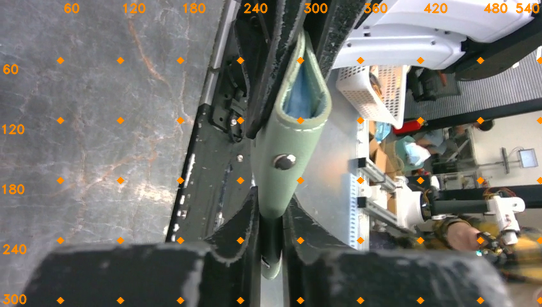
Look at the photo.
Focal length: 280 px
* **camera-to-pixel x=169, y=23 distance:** 36.3 cm
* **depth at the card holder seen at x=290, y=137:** 7.5 cm
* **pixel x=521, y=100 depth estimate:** 311.7 cm
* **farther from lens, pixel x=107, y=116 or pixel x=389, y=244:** pixel x=389, y=244
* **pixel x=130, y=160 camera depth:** 29.9 cm
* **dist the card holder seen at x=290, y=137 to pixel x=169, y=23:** 36.4 cm
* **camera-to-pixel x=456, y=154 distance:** 465.6 cm
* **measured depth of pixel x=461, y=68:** 37.2 cm
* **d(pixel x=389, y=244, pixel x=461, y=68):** 70.5 cm
